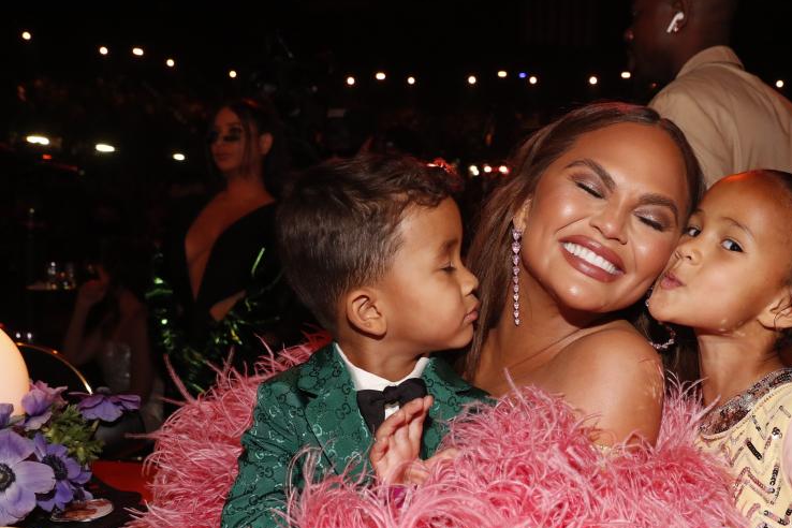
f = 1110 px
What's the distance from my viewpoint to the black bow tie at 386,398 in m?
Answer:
1.23m
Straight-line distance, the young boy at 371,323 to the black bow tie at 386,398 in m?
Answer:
0.09m
